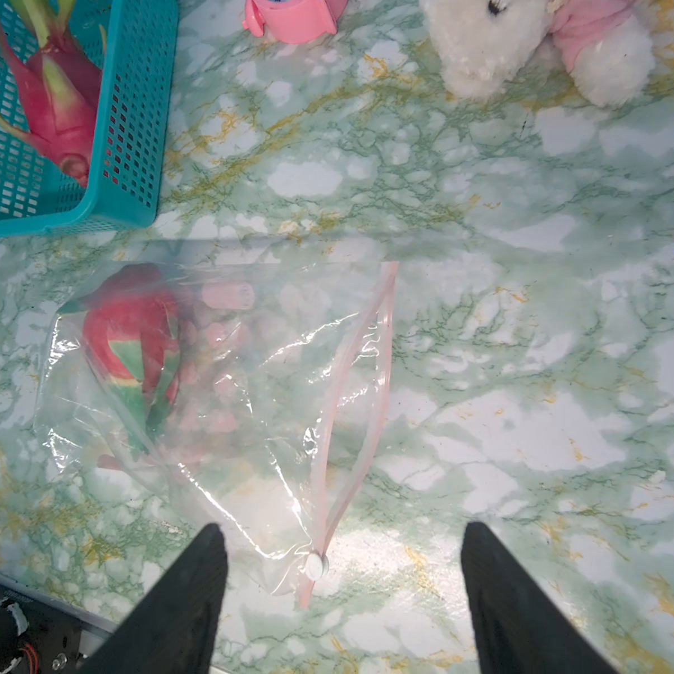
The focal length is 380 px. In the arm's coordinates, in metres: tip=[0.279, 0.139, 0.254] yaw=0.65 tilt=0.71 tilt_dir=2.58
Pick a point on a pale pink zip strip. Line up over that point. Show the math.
Pale pink zip strip: pixel (330, 518)
Going straight down, the gripper lands at: (418, 448)
Error right in the image ≈ -0.071 m
Error up in the image ≈ -0.052 m
Image right, in the arm's axes = (cos(yaw), sin(yaw)) = (cos(0.65), sin(0.65)) = (0.796, 0.605)
Image up, in the arm's axes = (-sin(yaw), cos(yaw)) = (-0.605, 0.796)
Move = error right × image right + error up × image up = -0.071 × (0.796, 0.605) + (-0.052) × (-0.605, 0.796) = (-0.025, -0.084) m
Goal = tip + move = (0.279, 0.139) + (-0.025, -0.084) = (0.254, 0.055) m
Length of the move = √((-0.025)² + (-0.084)²) = 0.088 m
Lined up to begin with (within 0.02 m)? 0.088 ≥ 0.02, so no
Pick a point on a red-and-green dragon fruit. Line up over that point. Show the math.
Red-and-green dragon fruit: pixel (131, 317)
Going straight down, the gripper lands at: (418, 448)
Error right in the image ≈ -0.260 m
Error up in the image ≈ 0.109 m
Image right, in the arm's axes = (cos(yaw), sin(yaw)) = (cos(0.65), sin(0.65)) = (0.796, 0.605)
Image up, in the arm's axes = (-sin(yaw), cos(yaw)) = (-0.605, 0.796)
Move = error right × image right + error up × image up = -0.260 × (0.796, 0.605) + 0.109 × (-0.605, 0.796) = (-0.273, -0.071) m
Goal = tip + move = (0.279, 0.139) + (-0.273, -0.071) = (0.006, 0.068) m
Length of the move = √((-0.273)² + (-0.071)²) = 0.282 m
Lined up to begin with (within 0.02 m)? 0.282 ≥ 0.02, so no
